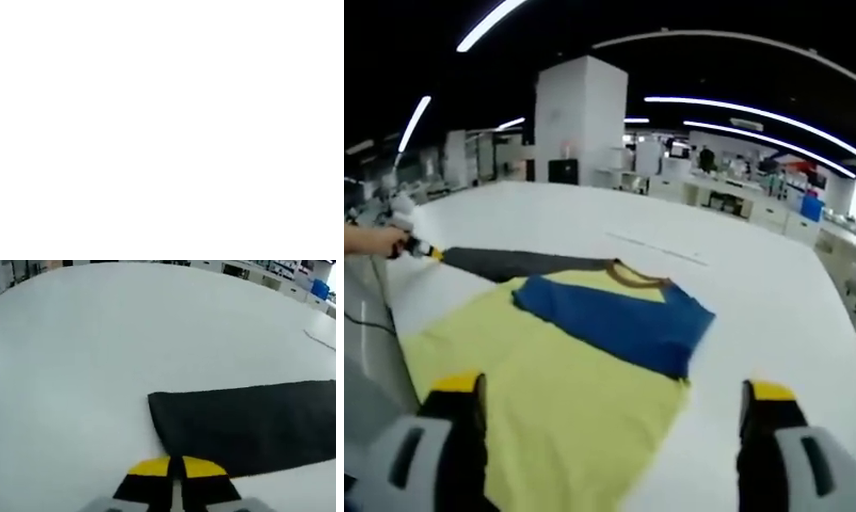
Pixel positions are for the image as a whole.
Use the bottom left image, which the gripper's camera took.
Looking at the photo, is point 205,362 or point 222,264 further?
point 222,264

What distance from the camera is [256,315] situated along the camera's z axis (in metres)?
0.379

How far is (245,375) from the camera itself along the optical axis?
21.3 cm

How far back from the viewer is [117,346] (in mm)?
237

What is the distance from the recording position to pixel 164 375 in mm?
201

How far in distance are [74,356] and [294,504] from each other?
301 millimetres

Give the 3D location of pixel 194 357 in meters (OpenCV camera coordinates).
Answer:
(0.034, -0.038, 0.230)

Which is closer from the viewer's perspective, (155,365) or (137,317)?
(155,365)

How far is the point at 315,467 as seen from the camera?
121 millimetres

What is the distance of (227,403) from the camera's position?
0.174 meters

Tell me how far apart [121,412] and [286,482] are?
167mm

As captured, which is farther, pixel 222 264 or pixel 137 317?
pixel 222 264

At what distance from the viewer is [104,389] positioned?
0.591ft

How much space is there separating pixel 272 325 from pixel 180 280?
37.2 cm

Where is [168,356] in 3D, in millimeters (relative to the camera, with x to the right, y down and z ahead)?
(0, -38, 227)

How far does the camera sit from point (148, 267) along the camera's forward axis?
2.431 feet

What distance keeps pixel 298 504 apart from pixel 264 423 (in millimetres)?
91
